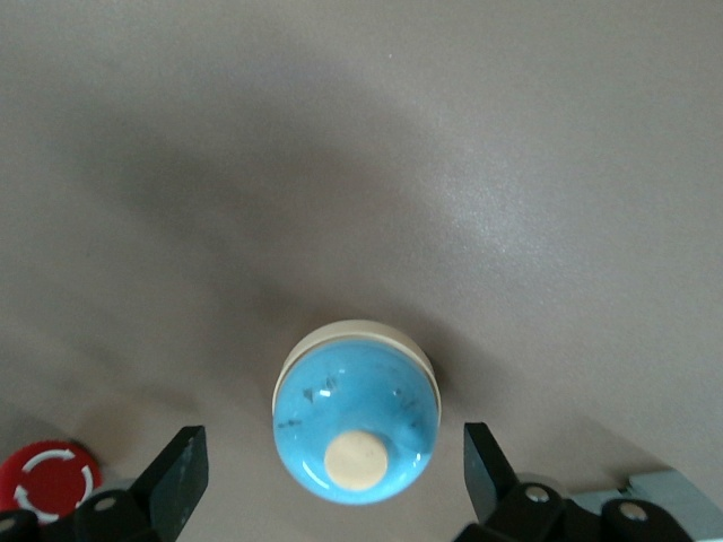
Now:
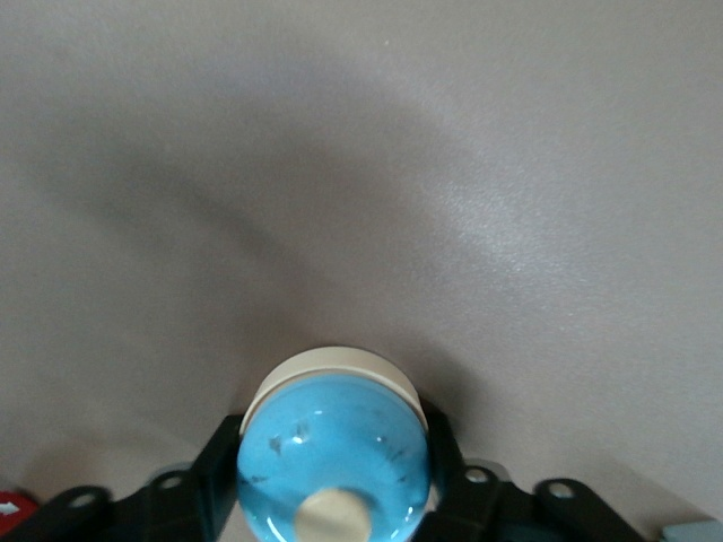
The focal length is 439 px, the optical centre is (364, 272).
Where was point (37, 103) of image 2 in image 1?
[92, 108]
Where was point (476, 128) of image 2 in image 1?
[466, 128]
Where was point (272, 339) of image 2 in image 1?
[291, 310]
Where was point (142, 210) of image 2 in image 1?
[180, 199]
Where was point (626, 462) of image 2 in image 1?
[598, 419]
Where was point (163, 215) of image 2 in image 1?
[198, 203]
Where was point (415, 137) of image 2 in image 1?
[414, 136]
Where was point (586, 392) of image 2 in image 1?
[563, 358]
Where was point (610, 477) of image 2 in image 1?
[584, 432]
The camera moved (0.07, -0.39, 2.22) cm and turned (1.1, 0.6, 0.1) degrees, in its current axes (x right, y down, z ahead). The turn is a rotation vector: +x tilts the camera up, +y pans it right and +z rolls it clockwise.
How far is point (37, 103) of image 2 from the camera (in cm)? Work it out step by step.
Match in image 1: (92, 108)
Lens distortion: small
With the camera's turn undone = (92, 108) rotated by (-1.1, -0.6, -0.1) degrees = (87, 117)
Shift in x = 87 - 37 = 50 px
Pixels from centre = 87 - 364 = -277 px
Depth = (focal length * move right - pixels from centre * move ahead) / shift = (439 * 0.07 - (-277) * 2.22) / 50 = (30.73 - (-614.94)) / 50 = 645.67 / 50 = 12.9 cm
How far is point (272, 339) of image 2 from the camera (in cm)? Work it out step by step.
Match in image 1: (291, 310)
Lens distortion: small
With the camera's turn undone = (291, 310) rotated by (-1.1, -0.6, -0.1) degrees = (286, 319)
Shift in y = 319 - 339 = -20 px
Pixels from centre = 319 - 272 = 47 px
Depth = (focal length * move down - pixels from centre * move ahead) / shift = (439 * (-0.39) - 47 * 2.22) / (-20) = (-171.21 - 104.34) / (-20) = -275.55 / (-20) = 13.8 cm
